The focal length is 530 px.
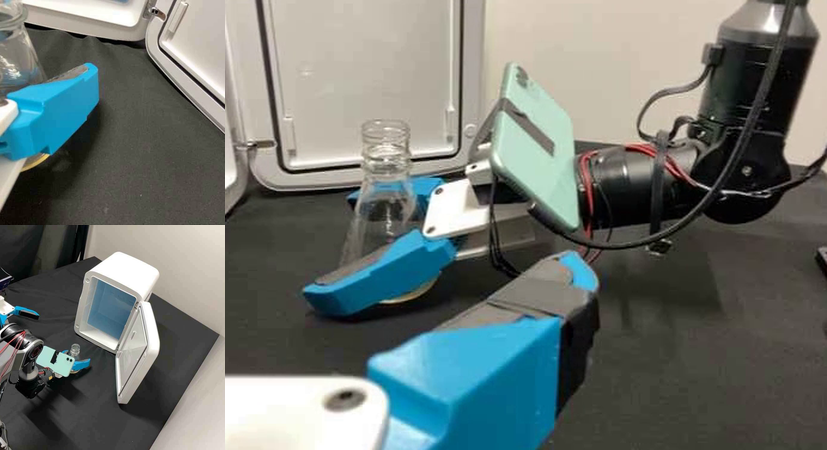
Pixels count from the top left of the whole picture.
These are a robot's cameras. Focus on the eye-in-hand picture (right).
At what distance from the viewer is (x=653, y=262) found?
0.520m

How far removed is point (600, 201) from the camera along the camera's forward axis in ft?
1.312

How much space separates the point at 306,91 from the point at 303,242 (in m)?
0.174

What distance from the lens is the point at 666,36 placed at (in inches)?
31.17

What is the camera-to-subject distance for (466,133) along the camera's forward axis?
0.672 meters

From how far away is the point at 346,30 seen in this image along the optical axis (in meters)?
0.559

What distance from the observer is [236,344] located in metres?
0.361

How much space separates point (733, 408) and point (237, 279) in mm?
383

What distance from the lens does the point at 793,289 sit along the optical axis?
0.500 m

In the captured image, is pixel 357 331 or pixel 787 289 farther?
pixel 787 289

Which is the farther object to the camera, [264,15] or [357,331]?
[264,15]

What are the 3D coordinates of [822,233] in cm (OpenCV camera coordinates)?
(32.8, 0.9, 62.4)

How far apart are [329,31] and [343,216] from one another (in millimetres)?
195

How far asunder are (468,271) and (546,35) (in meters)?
0.473

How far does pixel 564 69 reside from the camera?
0.824 m

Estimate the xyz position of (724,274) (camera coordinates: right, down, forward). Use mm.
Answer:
(184, 45, 514)

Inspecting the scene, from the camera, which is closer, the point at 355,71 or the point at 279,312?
the point at 279,312
